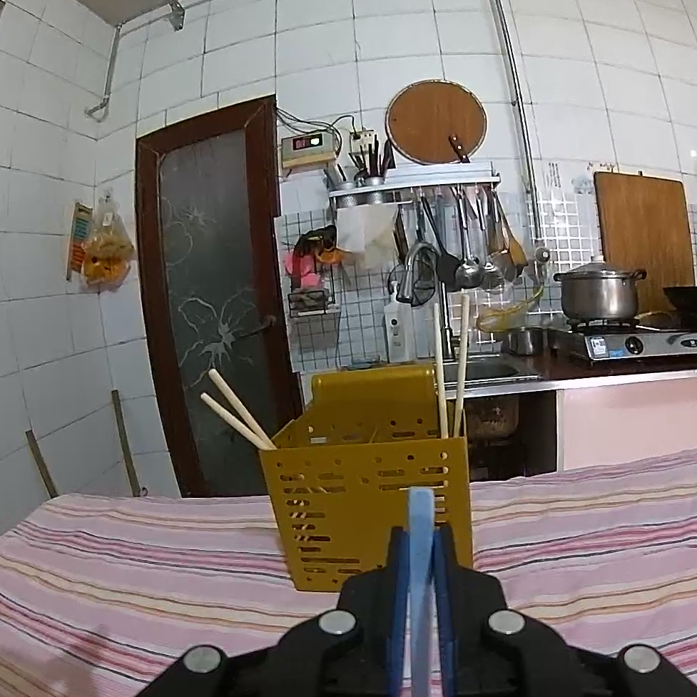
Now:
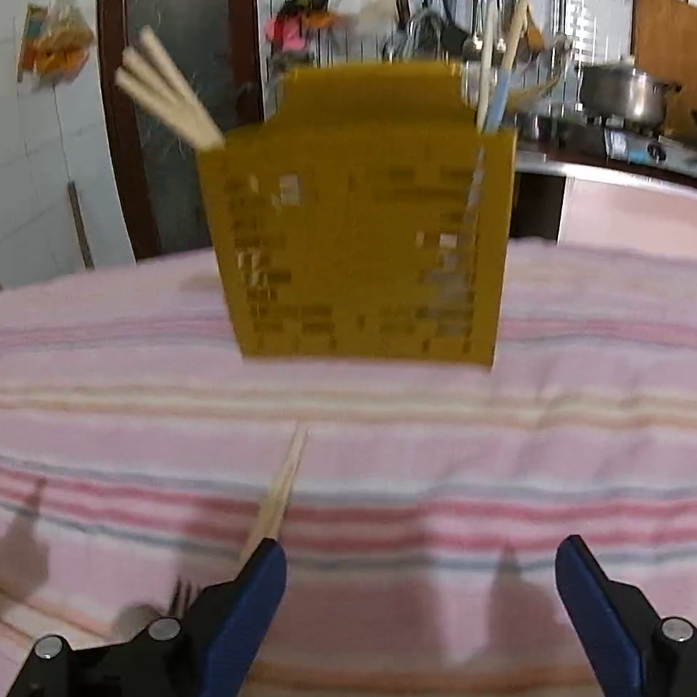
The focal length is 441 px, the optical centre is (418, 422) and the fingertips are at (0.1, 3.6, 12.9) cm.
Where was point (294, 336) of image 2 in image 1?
[333, 577]
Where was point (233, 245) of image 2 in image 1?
[288, 515]
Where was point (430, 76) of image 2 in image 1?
[412, 379]
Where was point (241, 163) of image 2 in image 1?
[290, 463]
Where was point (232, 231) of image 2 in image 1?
[287, 506]
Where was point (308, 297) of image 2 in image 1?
[342, 553]
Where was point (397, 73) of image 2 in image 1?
[389, 378]
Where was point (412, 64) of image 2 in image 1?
[399, 369]
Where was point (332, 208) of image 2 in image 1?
[353, 495]
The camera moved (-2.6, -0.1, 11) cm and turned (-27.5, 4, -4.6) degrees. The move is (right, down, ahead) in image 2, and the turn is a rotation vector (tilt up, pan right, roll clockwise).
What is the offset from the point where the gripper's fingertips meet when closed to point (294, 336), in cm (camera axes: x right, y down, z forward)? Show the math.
Same point in image 1: (333, 577)
Lens distortion: too large to triangulate
Estimated depth ≈ 23.7 cm
Right of the camera ≈ -6.9 cm
Down from the camera ≈ -4.8 cm
Offset = (right, down, depth) - fingertips = (-6.9, -4.8, 23.7) - (0.1, 3.6, 12.9) = (-7.0, -8.4, 10.8) cm
Would closing now pinch that exact spot? no
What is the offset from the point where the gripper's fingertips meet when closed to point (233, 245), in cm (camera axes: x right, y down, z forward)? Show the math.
Same point in image 1: (288, 515)
Lens distortion: too large to triangulate
Estimated depth ≈ 19.9 cm
Right of the camera ≈ -9.5 cm
Down from the camera ≈ -9.1 cm
Offset = (right, down, depth) - fingertips = (-9.5, -9.1, 19.9) - (0.1, 3.6, 12.9) = (-9.6, -12.7, 7.0) cm
Would closing now pinch that exact spot? no
